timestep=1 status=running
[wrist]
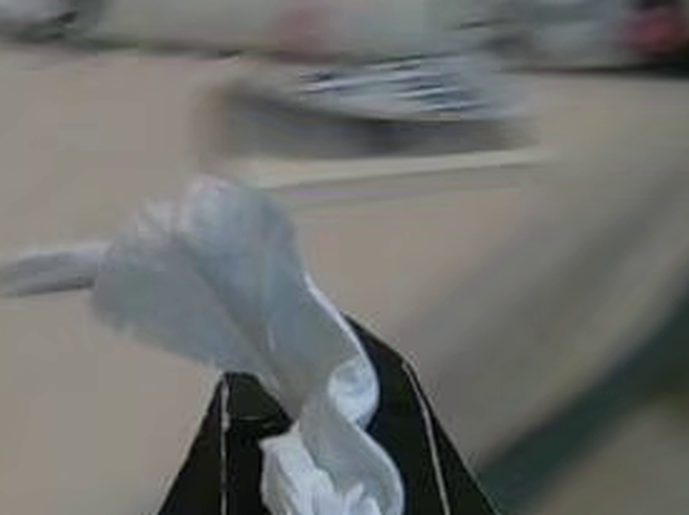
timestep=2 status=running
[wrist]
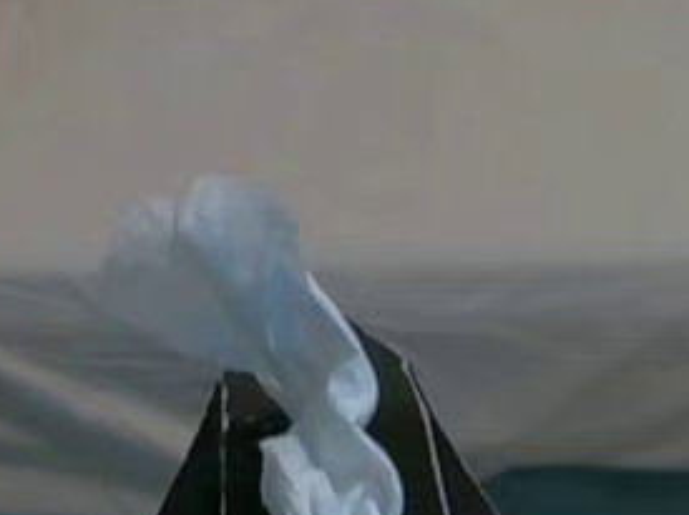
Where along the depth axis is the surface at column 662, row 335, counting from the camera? 0.621m
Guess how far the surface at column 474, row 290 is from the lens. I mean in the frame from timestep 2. 0.602m
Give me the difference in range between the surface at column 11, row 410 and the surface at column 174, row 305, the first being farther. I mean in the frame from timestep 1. 0.403m
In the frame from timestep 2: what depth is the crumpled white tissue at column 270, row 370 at 0.083m
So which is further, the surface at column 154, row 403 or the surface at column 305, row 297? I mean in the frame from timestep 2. the surface at column 154, row 403
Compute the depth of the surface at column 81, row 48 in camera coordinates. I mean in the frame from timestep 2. 0.751m
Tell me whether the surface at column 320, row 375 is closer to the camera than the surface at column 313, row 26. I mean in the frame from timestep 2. yes
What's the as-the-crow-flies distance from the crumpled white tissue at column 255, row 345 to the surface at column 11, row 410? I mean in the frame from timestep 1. 0.441m
